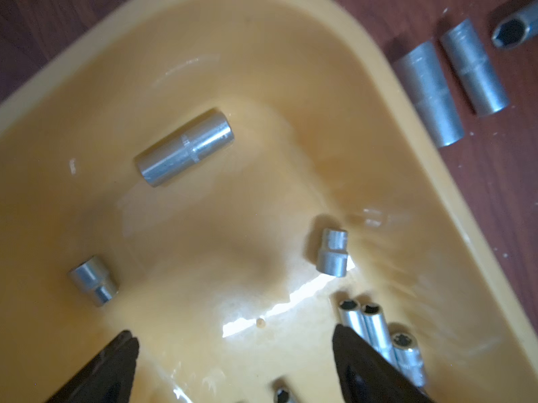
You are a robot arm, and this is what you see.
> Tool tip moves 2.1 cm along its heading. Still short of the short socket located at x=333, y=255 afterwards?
Yes.
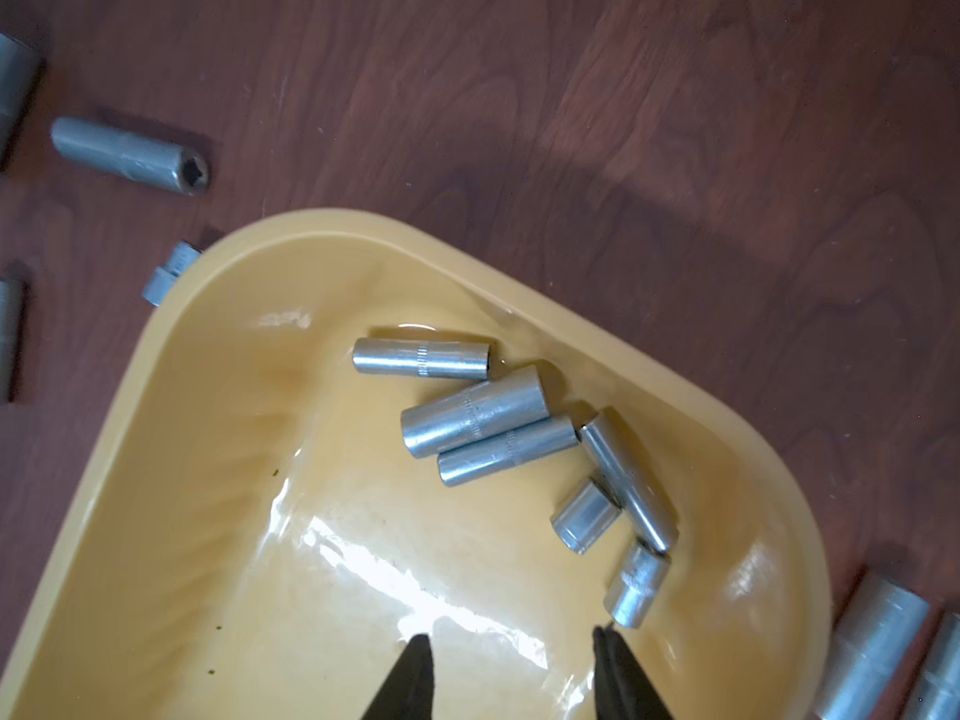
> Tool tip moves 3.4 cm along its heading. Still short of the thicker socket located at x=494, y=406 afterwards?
Yes.
